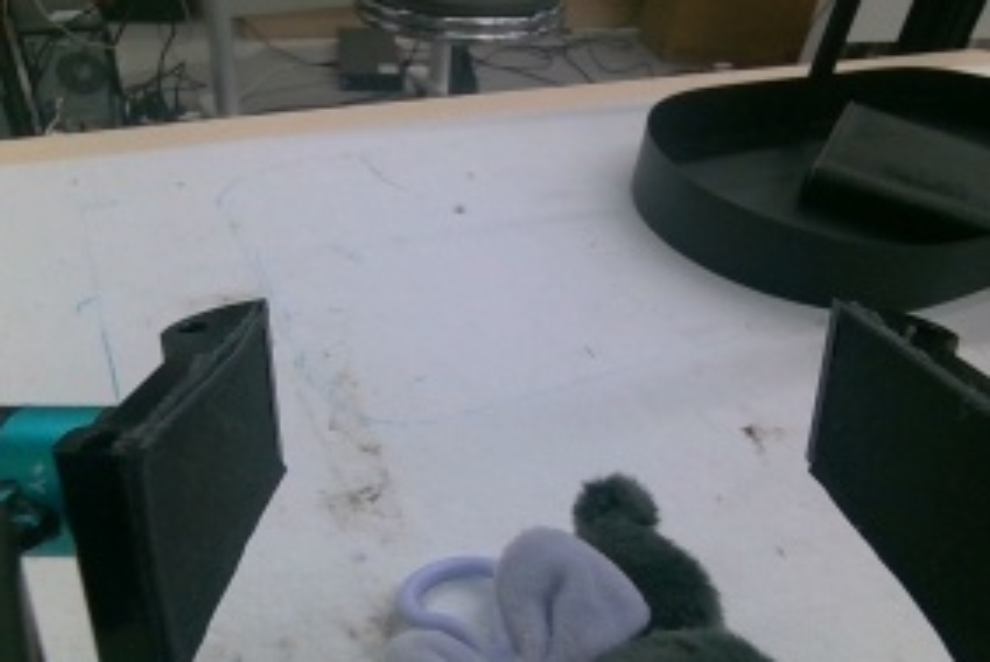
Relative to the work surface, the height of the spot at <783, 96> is 0.025 metres.
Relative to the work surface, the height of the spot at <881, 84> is 0.023 metres.
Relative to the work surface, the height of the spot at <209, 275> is 0.000 metres.
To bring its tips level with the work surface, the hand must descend 0.083 metres.
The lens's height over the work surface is 0.158 metres.
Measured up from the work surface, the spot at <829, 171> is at 0.018 metres.
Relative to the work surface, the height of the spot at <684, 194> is 0.025 metres.
